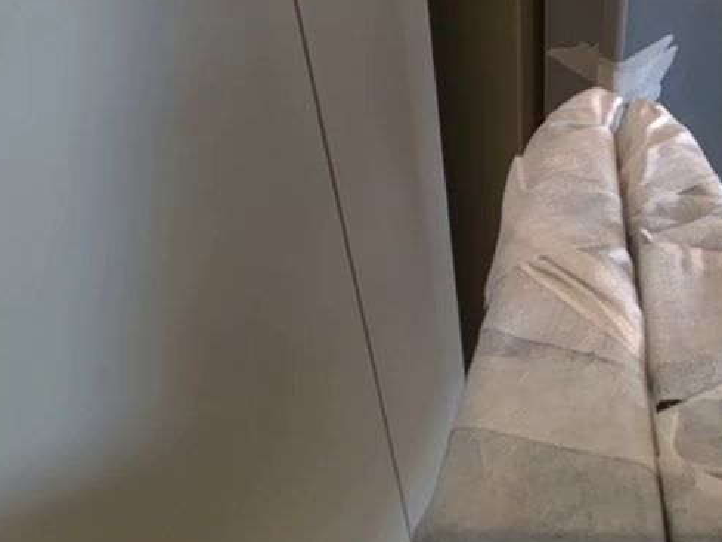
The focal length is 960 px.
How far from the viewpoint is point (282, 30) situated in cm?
37.4

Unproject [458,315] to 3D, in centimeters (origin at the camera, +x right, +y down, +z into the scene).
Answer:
(5.9, 2.6, 58.2)

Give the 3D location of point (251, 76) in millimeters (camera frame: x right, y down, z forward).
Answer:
(-41, -75, 375)

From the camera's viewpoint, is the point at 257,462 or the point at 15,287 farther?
the point at 257,462

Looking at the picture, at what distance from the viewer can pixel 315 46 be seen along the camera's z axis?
1.281 ft

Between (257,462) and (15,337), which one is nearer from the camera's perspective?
(15,337)

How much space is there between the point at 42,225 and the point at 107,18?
0.077m

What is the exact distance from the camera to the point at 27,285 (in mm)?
361

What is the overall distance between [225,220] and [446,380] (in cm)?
25.6

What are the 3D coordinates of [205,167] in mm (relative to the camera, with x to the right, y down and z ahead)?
(-58, -41, 385)

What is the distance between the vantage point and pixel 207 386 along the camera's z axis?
0.465 meters

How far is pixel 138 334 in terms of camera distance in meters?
0.412

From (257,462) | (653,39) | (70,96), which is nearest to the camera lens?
(70,96)

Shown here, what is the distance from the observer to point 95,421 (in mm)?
425

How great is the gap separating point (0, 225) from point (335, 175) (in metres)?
0.150

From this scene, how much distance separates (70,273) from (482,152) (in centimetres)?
21.6

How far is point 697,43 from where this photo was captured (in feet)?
1.411

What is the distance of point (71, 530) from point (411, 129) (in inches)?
9.03

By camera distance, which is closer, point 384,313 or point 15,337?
point 15,337

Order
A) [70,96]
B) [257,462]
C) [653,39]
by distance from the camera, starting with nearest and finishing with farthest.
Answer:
[70,96] → [653,39] → [257,462]

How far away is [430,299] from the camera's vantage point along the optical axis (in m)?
0.549

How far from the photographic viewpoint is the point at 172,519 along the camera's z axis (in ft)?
1.658

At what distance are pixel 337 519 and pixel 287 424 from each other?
129mm
